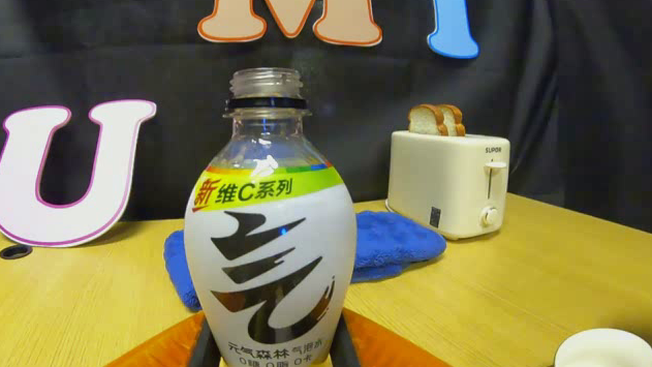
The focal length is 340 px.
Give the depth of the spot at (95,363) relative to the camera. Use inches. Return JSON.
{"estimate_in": 7}
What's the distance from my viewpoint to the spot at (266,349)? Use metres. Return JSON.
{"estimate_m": 0.10}
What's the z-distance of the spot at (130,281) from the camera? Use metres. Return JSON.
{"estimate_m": 0.30}
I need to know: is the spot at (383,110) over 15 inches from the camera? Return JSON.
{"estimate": true}
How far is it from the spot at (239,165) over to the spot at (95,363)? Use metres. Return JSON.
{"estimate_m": 0.23}
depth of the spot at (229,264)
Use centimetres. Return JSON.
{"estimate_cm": 9}
